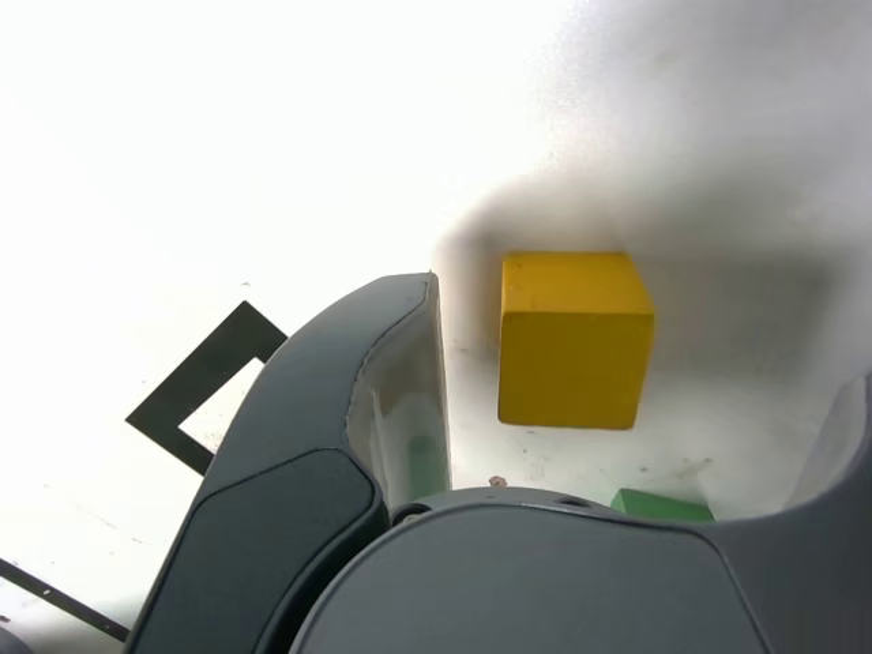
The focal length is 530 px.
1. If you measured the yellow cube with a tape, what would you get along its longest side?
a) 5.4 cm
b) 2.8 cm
a
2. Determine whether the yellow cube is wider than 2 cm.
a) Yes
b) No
a
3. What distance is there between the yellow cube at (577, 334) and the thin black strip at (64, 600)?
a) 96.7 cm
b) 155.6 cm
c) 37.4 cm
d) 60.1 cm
c
